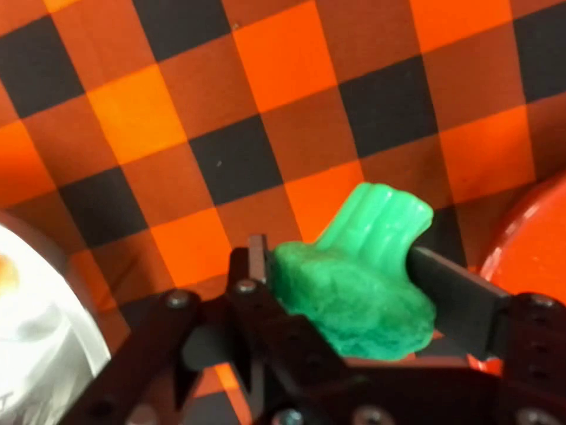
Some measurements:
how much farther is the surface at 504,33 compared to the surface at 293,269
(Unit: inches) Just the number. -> 2.6
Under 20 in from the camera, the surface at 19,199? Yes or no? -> Yes
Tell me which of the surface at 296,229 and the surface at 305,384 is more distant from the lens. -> surface at 296,229
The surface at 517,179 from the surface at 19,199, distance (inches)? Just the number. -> 10.8
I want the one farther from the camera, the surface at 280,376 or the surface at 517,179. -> surface at 517,179
